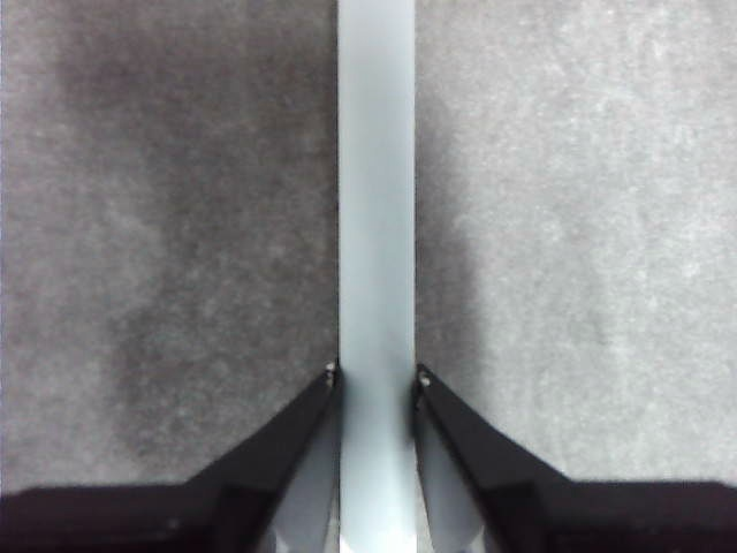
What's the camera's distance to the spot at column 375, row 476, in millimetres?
122 millimetres

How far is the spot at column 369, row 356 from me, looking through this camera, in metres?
0.123 metres

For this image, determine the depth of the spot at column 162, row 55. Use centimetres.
13.7 centimetres

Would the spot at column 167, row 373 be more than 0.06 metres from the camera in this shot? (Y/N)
Y

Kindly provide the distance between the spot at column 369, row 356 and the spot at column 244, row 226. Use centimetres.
4.8 centimetres

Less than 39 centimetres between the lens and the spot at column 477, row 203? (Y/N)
Y

